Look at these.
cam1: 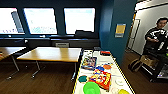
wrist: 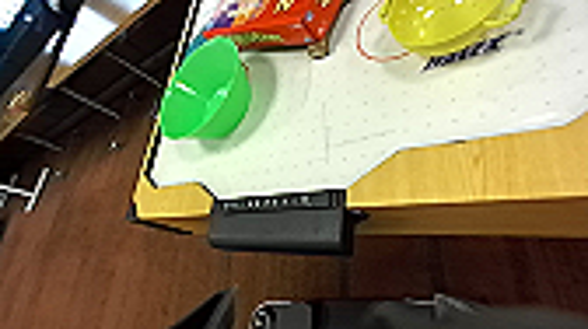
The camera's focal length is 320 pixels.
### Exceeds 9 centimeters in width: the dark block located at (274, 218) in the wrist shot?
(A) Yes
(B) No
(B)

